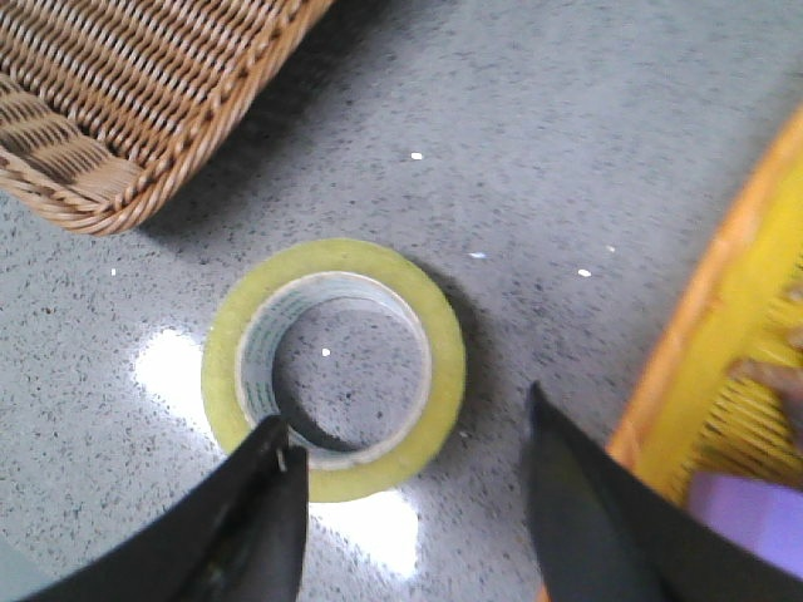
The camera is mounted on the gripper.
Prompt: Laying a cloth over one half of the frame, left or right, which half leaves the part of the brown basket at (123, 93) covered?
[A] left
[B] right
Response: A

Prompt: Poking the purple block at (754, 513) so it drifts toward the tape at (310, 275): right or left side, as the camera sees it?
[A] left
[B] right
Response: B

